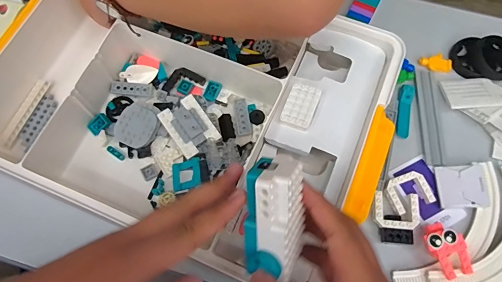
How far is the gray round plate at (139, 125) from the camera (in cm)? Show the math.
Opposite edges: (147, 103), (127, 146)
Actual span ≈ 5.6 cm
Span in pixels = √((147 - 127)² + (146 - 103)²) = 47 px
Focal length ≈ 350 px
Depth = focal length · actual span / span in pixels = 350 · 5.6 / 47 = 41.7 cm
